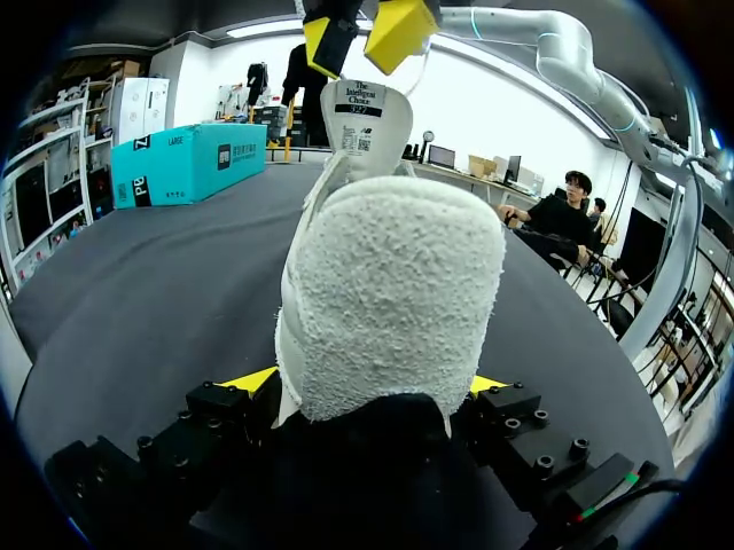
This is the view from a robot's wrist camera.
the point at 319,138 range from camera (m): 2.3
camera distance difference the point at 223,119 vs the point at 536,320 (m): 2.2
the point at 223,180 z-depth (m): 0.4
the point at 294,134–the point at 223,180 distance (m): 2.4
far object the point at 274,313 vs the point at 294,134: point at 294,134
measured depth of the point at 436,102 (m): 2.4
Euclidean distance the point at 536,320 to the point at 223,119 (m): 3.9
